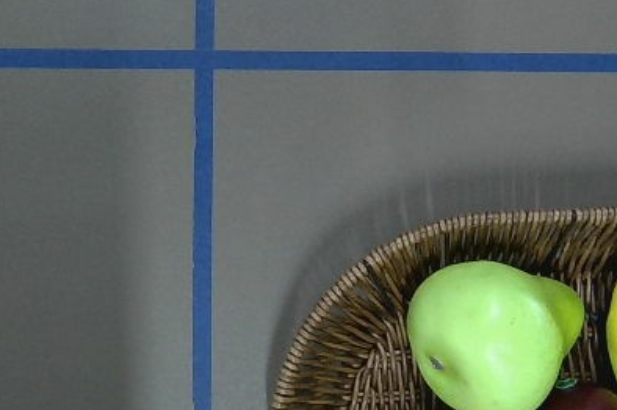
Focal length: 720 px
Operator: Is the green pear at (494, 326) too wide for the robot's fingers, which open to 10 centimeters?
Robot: no
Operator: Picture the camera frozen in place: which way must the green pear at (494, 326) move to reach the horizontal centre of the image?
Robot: left
